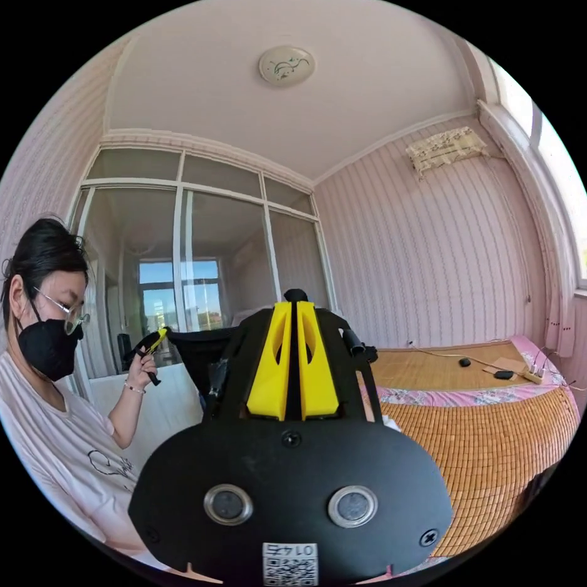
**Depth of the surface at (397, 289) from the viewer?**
1.72 metres

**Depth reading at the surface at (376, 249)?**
1.89 metres

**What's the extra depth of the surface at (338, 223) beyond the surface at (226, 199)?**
0.60 metres

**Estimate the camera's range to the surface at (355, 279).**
2.13 metres

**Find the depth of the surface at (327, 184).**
2.39 metres

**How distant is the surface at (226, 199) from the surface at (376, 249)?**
1.80 metres

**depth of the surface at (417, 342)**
1.53 metres

